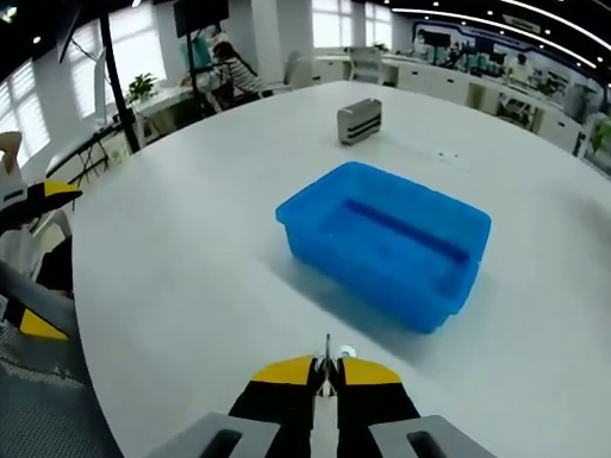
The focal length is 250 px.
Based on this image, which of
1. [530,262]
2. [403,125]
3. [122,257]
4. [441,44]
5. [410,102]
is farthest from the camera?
[441,44]

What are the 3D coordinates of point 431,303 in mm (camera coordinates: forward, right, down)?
(141, 80, 48)

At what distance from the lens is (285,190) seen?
1.094 feet

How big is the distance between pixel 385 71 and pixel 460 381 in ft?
10.10

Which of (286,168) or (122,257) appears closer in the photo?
(122,257)

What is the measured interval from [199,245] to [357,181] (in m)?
0.19

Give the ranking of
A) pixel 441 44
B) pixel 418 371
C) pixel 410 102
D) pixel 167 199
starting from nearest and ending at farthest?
pixel 418 371 < pixel 167 199 < pixel 410 102 < pixel 441 44

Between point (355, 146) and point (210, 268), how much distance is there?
32.1 cm

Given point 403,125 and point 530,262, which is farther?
point 403,125

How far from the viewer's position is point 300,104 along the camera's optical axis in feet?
2.29

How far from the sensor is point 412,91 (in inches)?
85.88

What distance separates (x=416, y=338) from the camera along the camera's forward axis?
6.65 inches

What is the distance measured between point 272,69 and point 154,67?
210.8 cm

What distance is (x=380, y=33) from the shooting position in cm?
487.1

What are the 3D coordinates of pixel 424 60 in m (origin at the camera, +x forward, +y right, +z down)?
(4.101, 2.484, -3.705)

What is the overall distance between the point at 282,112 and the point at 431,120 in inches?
15.68

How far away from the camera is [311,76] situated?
3.21 meters

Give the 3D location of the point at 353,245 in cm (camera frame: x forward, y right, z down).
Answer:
(24.6, 4.7, 1.7)

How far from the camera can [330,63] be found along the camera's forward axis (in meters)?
2.75

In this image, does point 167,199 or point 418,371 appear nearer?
point 418,371

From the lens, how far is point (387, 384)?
73mm

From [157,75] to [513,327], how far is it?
195.08 inches

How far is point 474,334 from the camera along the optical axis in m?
0.16
